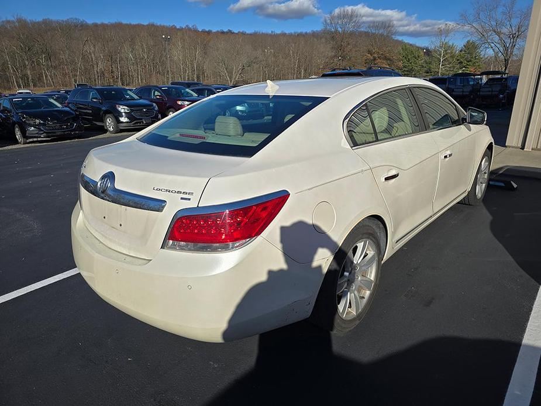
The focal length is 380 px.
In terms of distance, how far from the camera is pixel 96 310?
286 cm

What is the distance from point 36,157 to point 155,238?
30.5 ft

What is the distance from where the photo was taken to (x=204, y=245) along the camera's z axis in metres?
1.82

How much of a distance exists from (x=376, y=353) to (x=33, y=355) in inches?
85.4

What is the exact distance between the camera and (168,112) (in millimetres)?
17016

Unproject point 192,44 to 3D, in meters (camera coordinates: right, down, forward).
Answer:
(-16.23, -32.76, 77.94)

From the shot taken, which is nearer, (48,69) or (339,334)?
(339,334)

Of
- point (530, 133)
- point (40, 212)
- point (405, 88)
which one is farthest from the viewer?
point (530, 133)

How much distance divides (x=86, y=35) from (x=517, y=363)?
88.3m

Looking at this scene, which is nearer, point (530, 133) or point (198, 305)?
point (198, 305)

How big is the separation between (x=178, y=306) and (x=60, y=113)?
504 inches

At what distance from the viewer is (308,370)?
2.23m

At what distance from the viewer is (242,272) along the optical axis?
1.81 m

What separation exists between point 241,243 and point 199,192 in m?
0.32

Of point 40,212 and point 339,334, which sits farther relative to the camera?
point 40,212

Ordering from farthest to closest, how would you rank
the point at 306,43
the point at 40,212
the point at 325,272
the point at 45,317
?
the point at 306,43, the point at 40,212, the point at 45,317, the point at 325,272

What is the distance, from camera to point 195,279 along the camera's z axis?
1.80 metres

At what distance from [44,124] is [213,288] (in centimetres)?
1249

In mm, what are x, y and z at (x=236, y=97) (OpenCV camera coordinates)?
(-286, -885, 3172)

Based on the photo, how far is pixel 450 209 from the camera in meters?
4.84

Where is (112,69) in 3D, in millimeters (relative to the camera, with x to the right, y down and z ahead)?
(-29138, -24568, 69188)

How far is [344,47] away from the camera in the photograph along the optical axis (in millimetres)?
70500

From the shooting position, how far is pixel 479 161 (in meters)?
4.48
